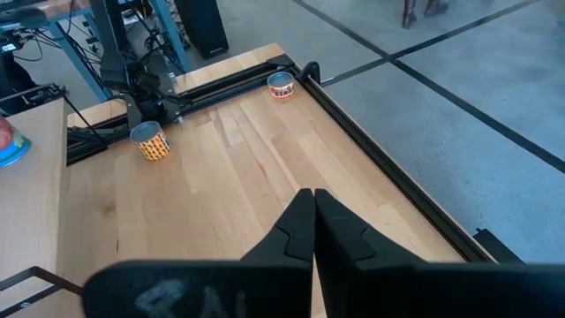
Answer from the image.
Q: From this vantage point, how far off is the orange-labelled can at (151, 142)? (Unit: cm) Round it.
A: 59
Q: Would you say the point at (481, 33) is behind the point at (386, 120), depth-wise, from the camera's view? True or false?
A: true
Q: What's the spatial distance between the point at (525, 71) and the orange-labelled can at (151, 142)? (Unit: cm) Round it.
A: 245
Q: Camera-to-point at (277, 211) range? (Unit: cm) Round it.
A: 50
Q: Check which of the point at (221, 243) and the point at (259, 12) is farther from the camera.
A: point at (259, 12)
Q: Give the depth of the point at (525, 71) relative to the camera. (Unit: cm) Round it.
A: 196
